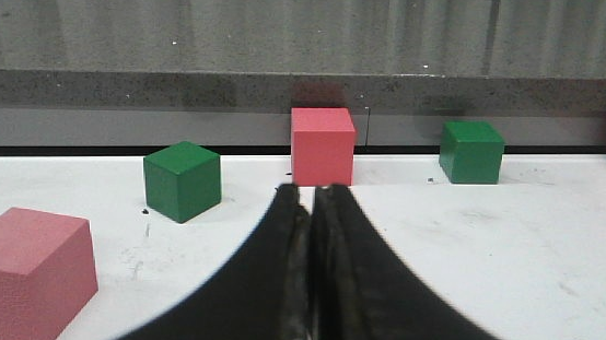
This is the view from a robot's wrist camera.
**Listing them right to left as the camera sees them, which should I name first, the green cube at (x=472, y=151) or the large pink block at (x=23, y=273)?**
the green cube

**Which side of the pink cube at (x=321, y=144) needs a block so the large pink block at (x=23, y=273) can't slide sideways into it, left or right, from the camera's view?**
left

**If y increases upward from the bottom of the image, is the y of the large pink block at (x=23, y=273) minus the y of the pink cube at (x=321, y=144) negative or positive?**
negative

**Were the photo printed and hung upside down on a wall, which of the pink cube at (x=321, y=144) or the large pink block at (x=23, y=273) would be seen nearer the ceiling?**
the large pink block

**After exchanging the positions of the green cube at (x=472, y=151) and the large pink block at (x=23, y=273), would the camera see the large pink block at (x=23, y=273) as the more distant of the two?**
yes

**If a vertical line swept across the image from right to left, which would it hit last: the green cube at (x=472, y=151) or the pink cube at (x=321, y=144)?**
the pink cube

